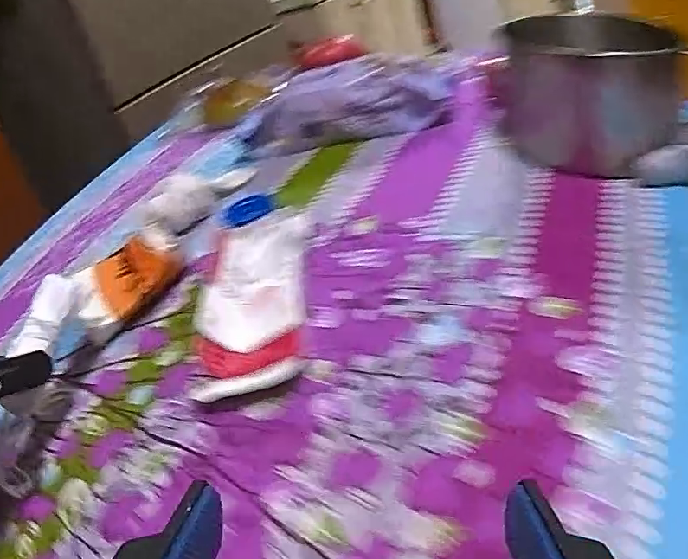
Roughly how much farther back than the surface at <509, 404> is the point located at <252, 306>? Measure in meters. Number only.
0.064

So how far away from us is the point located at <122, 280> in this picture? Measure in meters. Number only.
0.343

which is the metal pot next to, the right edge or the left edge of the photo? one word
Right

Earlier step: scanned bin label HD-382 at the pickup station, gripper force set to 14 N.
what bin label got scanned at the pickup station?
The scanned bin label was HD-382.

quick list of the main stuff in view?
metal pot, white blue-capped container, orange-and-white item, purple bundle, patterned cloth, black cable

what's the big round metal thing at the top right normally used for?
It looks like a pot, normally used for cooking food.

